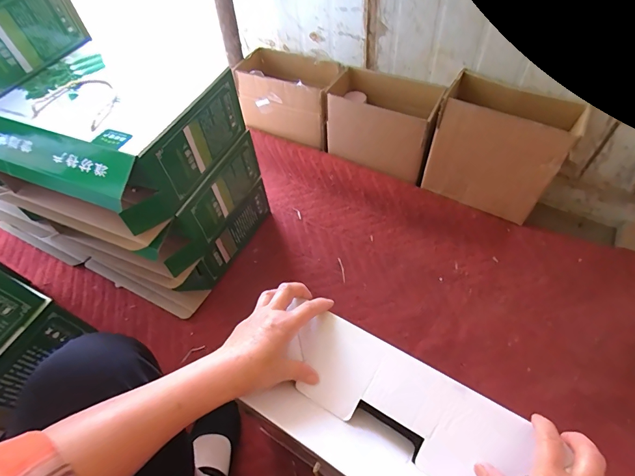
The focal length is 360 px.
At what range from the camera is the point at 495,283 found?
2.710ft

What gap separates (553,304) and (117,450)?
0.876 metres

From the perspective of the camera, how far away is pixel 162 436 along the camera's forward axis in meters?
0.317

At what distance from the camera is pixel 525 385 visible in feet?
2.290

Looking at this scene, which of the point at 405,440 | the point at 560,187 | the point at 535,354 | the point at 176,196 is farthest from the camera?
the point at 560,187

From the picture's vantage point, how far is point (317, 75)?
106.0 cm

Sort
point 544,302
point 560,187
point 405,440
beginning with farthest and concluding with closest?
1. point 560,187
2. point 544,302
3. point 405,440

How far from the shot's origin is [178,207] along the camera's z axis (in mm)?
650

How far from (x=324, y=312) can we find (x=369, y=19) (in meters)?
0.757

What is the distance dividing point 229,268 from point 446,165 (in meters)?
0.584

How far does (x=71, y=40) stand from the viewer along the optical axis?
776 millimetres

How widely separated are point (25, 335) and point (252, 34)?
99.3cm

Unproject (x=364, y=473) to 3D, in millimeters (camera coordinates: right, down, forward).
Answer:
(47, 233, 356)

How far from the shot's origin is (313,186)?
104.3cm

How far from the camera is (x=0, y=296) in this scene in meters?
0.496

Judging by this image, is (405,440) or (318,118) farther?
(318,118)

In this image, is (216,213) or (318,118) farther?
(318,118)

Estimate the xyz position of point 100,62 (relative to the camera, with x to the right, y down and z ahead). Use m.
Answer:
(-0.444, -0.360, 0.739)

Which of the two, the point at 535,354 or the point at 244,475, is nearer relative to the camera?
the point at 244,475

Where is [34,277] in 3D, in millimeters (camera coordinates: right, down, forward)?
(-741, 103, 945)

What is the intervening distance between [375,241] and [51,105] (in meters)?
0.733

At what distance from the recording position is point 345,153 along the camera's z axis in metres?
1.060

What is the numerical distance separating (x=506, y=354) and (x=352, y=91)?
0.748m
